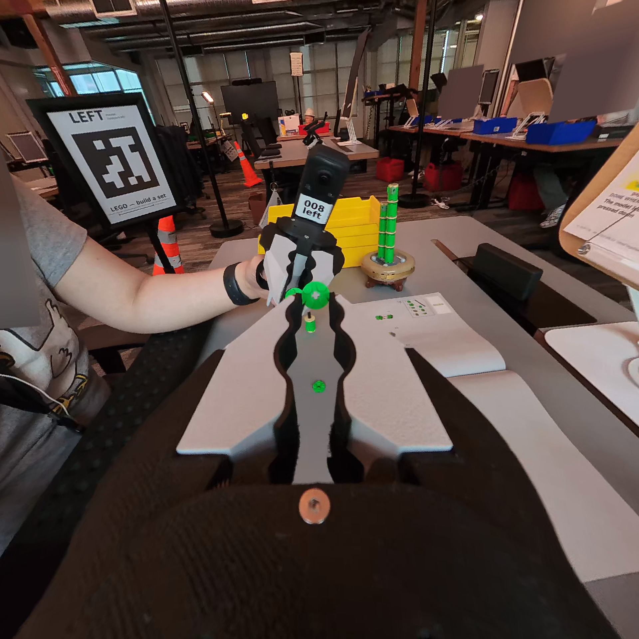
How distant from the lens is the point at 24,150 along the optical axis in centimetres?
319.0

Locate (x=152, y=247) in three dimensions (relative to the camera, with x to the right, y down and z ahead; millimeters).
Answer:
(-1731, -744, 2780)

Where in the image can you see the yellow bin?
(353,224)

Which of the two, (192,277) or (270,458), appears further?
(192,277)

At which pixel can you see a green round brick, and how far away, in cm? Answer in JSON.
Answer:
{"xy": [315, 294], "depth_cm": 14.6}

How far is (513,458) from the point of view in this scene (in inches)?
2.42

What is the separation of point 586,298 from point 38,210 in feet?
2.707

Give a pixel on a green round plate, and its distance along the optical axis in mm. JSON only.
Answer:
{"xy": [318, 386], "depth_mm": 356}

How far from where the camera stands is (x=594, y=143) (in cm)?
162.2

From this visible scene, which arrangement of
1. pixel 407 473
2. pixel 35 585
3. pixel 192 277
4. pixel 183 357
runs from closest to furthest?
pixel 407 473
pixel 35 585
pixel 183 357
pixel 192 277

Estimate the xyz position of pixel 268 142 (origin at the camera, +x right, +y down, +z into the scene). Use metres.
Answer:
(-0.622, -2.137, 3.244)

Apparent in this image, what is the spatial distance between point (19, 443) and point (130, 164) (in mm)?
756

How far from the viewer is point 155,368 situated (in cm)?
37.8

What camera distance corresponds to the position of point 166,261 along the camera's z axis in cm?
94.3

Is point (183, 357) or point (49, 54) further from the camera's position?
point (49, 54)

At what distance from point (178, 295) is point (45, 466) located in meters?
0.264

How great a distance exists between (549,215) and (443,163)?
1.715 metres

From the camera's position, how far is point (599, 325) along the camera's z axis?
396 mm

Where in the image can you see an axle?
(310,315)

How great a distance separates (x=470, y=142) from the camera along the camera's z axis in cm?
263.6

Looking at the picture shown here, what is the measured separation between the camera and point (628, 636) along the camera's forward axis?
175mm
